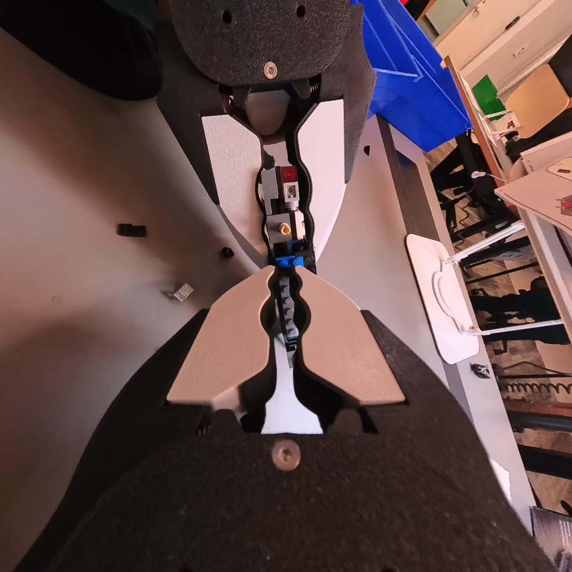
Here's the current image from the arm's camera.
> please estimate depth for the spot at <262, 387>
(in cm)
7.1 cm
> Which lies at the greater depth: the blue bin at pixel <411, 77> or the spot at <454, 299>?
the spot at <454, 299>
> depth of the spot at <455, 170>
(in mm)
2182 mm
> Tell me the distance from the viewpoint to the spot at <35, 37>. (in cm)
17.0 cm
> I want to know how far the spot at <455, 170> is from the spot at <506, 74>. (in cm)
331.5 cm
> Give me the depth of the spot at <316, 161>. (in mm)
130 mm
